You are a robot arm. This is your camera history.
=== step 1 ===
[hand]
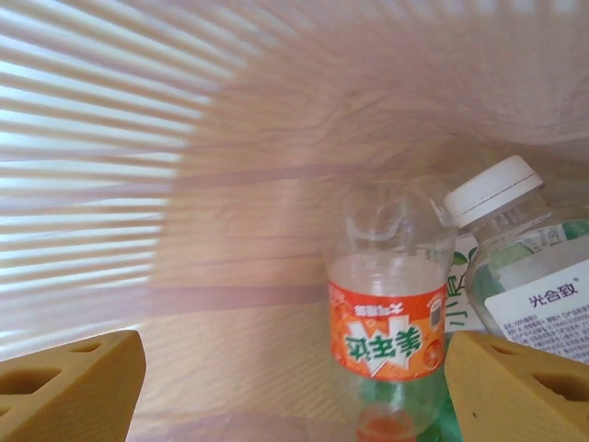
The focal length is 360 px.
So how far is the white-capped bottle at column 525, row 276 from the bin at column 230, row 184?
13.3 centimetres

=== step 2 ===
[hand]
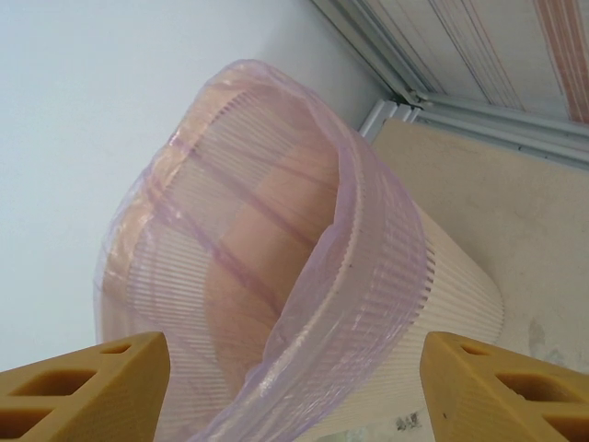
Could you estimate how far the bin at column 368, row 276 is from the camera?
15.1 centimetres

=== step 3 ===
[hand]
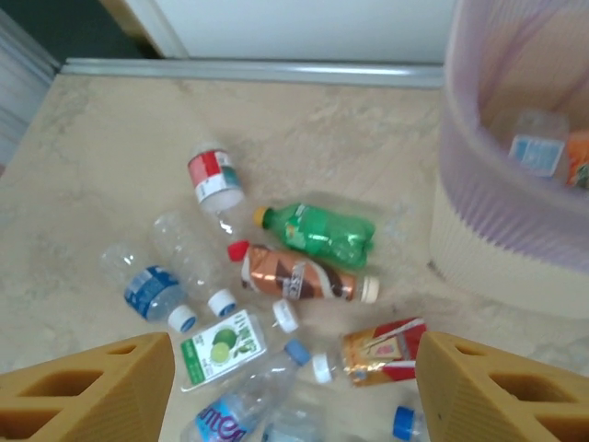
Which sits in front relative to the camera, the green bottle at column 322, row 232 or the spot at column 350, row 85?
The green bottle at column 322, row 232

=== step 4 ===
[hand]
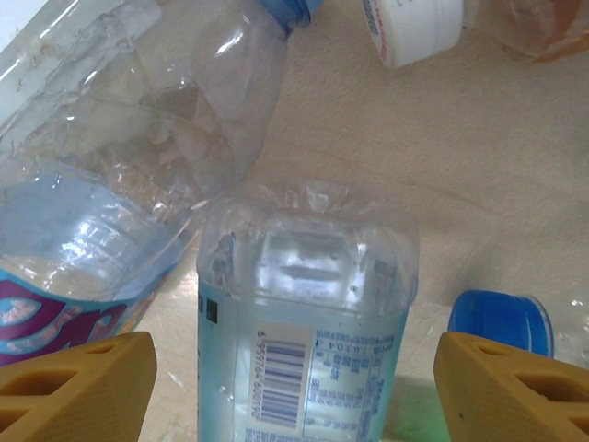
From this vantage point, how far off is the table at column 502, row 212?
12.7 centimetres

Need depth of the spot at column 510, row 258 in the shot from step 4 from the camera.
13.1 centimetres

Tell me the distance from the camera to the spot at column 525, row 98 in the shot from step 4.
11.7 centimetres

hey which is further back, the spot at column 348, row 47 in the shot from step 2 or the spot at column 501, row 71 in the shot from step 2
The spot at column 348, row 47 in the shot from step 2

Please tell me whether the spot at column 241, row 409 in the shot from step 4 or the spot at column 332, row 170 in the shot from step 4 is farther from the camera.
The spot at column 332, row 170 in the shot from step 4

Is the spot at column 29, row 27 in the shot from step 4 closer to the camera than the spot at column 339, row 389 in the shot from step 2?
Yes

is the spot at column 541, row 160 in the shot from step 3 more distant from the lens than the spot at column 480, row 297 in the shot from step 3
No

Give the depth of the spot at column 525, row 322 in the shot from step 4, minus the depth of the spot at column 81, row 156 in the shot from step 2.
-34.9 centimetres

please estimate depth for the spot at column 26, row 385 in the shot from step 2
6.6 centimetres

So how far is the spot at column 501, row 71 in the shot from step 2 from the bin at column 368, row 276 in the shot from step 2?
38.6 centimetres

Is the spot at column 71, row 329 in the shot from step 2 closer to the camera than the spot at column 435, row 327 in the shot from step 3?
No

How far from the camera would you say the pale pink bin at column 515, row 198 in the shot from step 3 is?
17.0 centimetres

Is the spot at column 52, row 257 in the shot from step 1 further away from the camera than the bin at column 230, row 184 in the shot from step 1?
No

